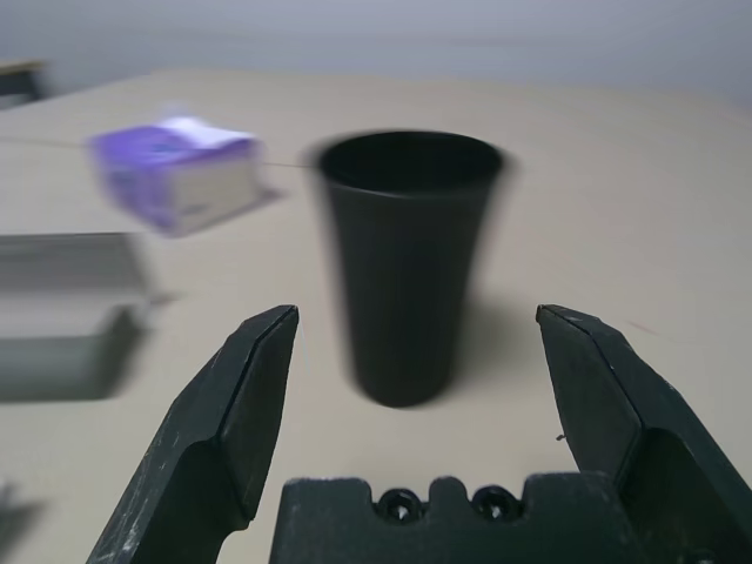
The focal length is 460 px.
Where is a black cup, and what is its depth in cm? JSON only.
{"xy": [427, 229], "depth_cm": 16.7}
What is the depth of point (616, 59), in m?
0.900
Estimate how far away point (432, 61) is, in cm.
101.2
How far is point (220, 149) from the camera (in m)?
0.382
